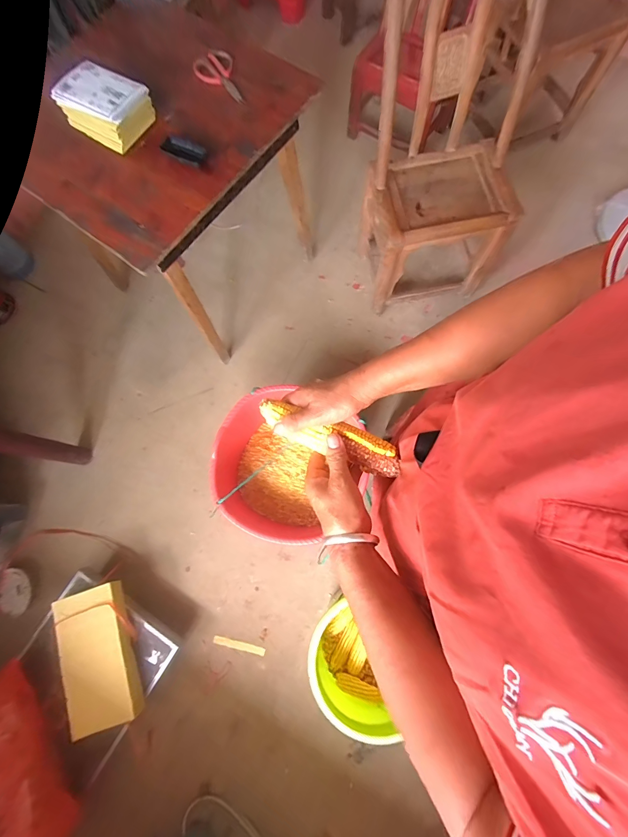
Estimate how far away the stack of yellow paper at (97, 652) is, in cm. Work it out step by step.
Opposite edges: (87, 589), (109, 729)
True size: about 43.4 cm
Size in the image = sqrt((109 - 87)^2 + (729 - 589)^2) = 142 px
Focal length: about 350 px
Distance from the camera = focal length * true size / size in the image = 350 * 43.4 / 142 = 107.0 cm
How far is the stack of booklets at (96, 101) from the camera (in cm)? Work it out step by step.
Opposite edges: (60, 78), (149, 129)
True size: about 24.7 cm
Size in the image = sqrt((149 - 60)^2 + (129 - 78)^2) = 103 px
Distance from the camera = focal length * true size / size in the image = 350 * 24.7 / 103 = 83.9 cm
